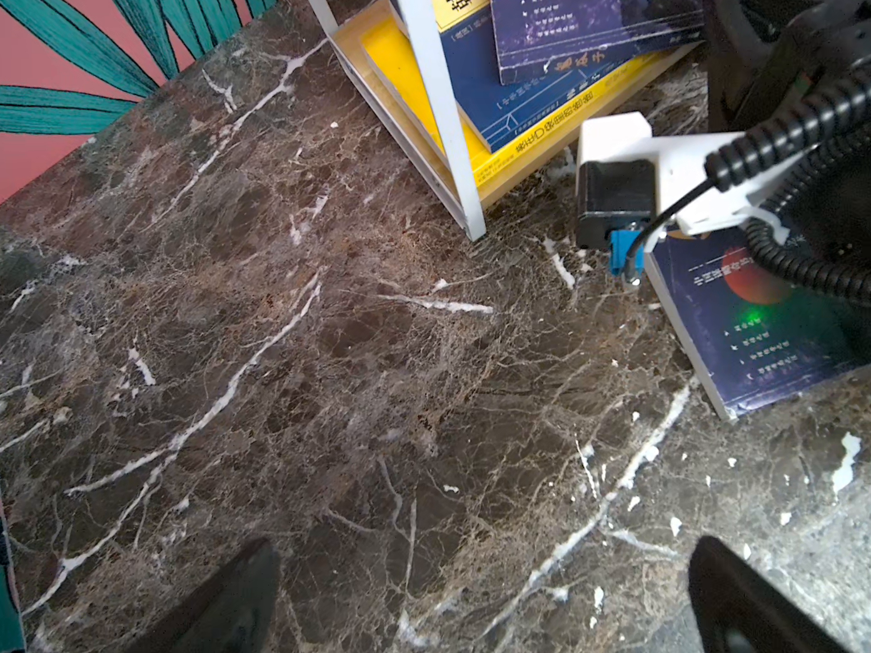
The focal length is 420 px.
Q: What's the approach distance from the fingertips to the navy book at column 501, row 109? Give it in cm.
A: approx. 21.9 cm
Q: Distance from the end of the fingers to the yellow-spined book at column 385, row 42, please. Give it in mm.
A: approx. 316 mm
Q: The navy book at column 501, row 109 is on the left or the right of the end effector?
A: right
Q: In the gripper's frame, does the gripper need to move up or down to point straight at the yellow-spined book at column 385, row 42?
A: up
